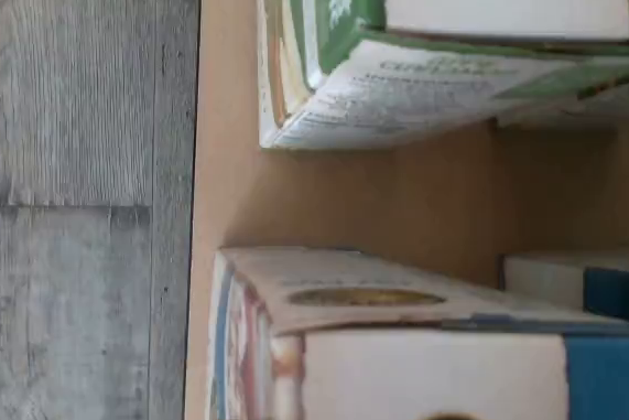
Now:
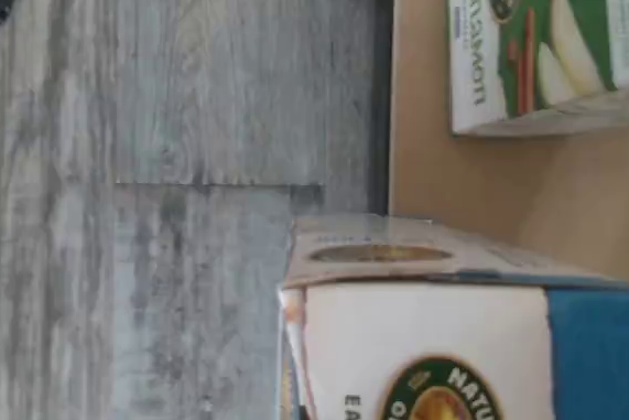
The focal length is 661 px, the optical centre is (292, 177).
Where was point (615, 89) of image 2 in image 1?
[313, 90]
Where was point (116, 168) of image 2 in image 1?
out of view
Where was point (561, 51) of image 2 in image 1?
[286, 45]
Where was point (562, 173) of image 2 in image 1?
[386, 194]
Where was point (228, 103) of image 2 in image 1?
[41, 112]
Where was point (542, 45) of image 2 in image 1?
[280, 40]
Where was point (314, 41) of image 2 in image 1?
[142, 44]
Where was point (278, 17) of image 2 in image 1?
[101, 17]
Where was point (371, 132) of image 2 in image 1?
hidden
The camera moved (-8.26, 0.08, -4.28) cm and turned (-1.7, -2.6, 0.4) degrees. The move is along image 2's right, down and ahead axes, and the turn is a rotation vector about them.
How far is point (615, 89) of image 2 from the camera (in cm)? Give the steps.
Same point in image 1: (313, 90)
Lens distortion: small
Without the rotation = (313, 90) rotated by (1.7, 2.6, -0.4) degrees = (343, 69)
Shift in x = 343 - 615 = -272 px
Pixels from centre = 343 - 292 = 51 px
Depth = (focal length * move right - pixels from centre * move ahead) / shift = (661 * (-8.26) - 51 * (-4.28)) / (-272) = (-5459.86 - (-218.28)) / (-272) = -5241.58 / (-272) = 19.3 cm
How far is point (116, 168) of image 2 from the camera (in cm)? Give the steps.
Same point in image 1: out of view, so can't triangulate
Estimated depth ~ 41.5 cm
